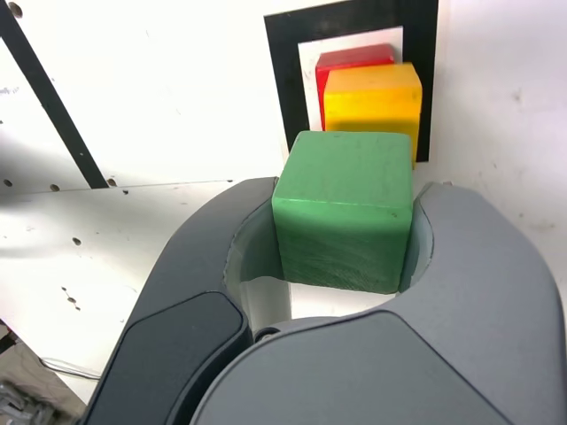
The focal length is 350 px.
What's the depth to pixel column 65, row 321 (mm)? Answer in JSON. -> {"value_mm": 469}
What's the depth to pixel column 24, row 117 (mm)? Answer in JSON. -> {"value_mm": 281}
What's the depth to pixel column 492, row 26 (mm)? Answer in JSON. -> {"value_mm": 188}
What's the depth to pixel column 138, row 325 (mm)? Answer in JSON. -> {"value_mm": 71}
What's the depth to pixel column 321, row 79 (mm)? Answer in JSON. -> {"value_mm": 180}
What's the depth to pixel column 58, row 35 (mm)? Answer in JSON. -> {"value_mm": 236}
